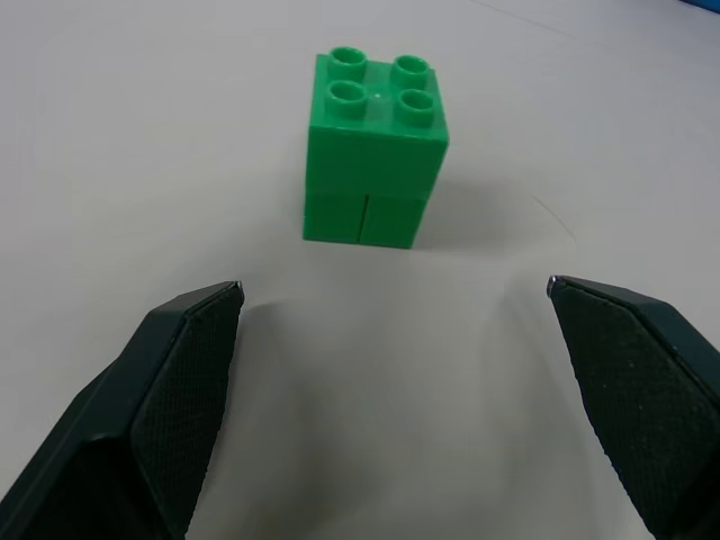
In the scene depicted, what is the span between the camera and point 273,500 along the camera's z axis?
0.271 feet

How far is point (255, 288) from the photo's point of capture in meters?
0.112

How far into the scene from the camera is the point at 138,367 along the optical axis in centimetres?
6.2

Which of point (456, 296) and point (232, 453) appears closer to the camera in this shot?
point (232, 453)

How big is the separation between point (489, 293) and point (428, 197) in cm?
3.2

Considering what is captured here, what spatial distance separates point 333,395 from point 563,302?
0.053 meters

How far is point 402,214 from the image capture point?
0.379 ft

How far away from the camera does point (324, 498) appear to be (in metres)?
0.084

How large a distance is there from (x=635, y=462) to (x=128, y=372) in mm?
78

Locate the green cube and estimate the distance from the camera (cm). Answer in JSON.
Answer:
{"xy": [375, 158], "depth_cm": 10.2}

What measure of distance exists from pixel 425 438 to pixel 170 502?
2.05 inches

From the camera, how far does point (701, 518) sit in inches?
2.38

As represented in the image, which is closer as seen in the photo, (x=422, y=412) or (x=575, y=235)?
(x=422, y=412)

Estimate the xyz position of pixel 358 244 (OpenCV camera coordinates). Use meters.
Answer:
(-0.002, -0.007, 0.127)

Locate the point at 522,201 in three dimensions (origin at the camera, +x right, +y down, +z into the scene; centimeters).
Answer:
(5.1, -2.1, 14.5)

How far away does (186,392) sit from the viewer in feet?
0.223

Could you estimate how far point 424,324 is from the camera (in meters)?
0.113
